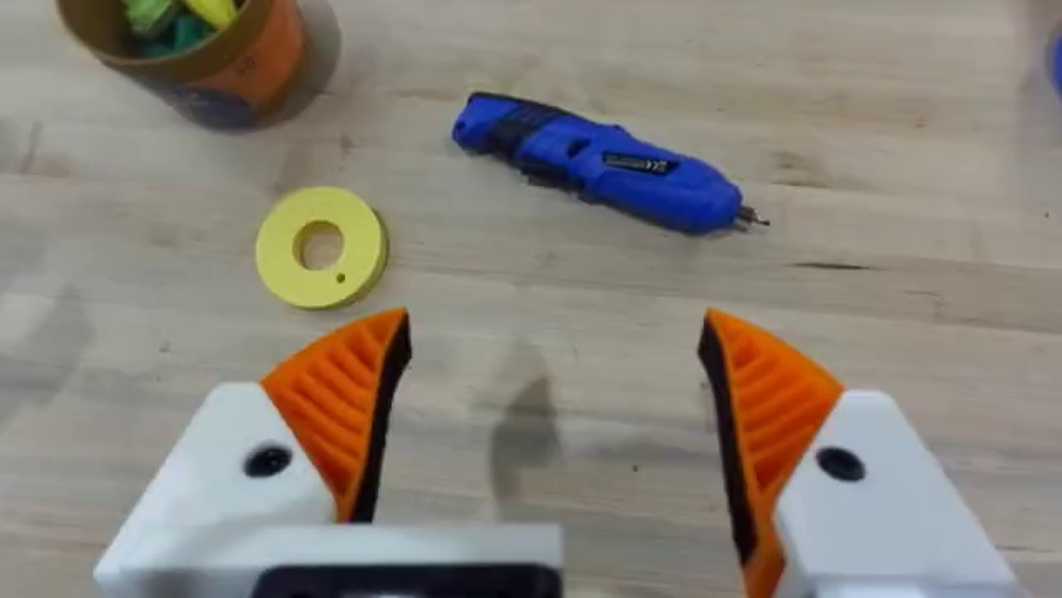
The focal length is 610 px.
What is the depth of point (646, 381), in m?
0.413
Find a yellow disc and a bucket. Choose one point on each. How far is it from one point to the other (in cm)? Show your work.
Yellow disc: pixel (334, 284), depth ~ 42.0 cm
Bucket: pixel (226, 82), depth ~ 40.9 cm
Difference across the image ~ 15.3 cm
Depth difference = 42.0 - 40.9 = 1.1 cm
Straight-line distance = sqrt(difference across the image**2 + depth difference**2) = sqrt(15.3**2 + 1.1**2) = 15.3 cm
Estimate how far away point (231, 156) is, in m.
0.462
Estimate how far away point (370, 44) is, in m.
0.481
